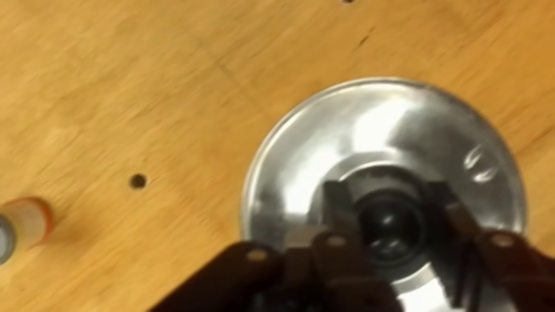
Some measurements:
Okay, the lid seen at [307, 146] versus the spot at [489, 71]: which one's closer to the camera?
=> lid seen at [307, 146]
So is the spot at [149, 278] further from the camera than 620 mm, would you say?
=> No
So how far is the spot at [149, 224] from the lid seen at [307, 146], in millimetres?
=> 161
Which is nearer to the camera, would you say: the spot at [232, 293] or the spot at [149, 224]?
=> spot at [232, 293]
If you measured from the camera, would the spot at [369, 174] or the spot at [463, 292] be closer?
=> spot at [463, 292]
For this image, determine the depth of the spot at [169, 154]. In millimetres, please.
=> 313
